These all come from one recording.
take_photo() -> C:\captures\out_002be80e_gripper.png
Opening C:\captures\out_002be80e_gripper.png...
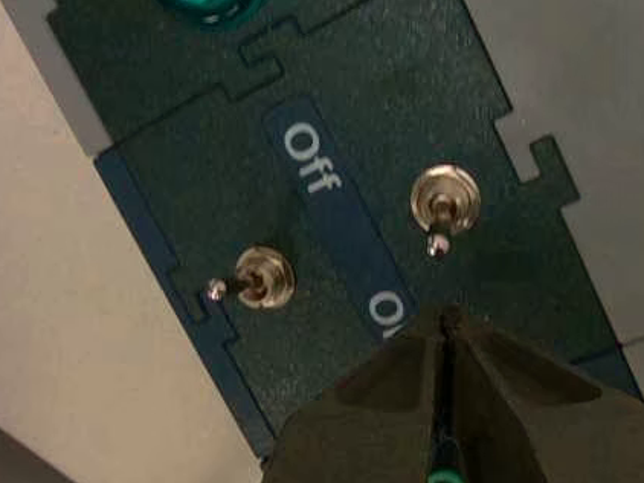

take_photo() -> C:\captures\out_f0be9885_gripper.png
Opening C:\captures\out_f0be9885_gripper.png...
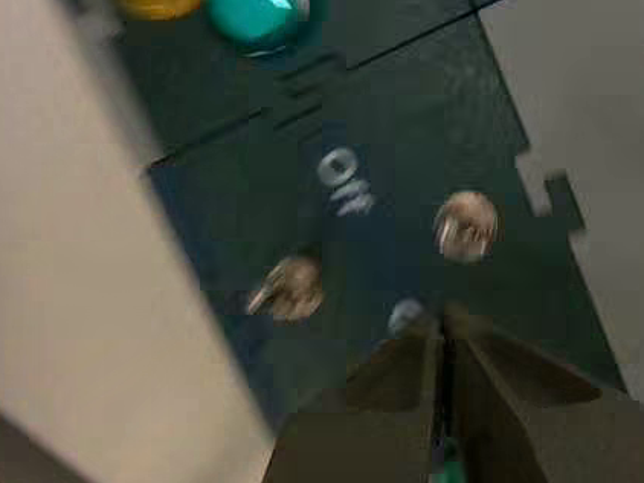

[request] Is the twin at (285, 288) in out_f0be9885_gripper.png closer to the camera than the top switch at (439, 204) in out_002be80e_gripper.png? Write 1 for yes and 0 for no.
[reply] 0
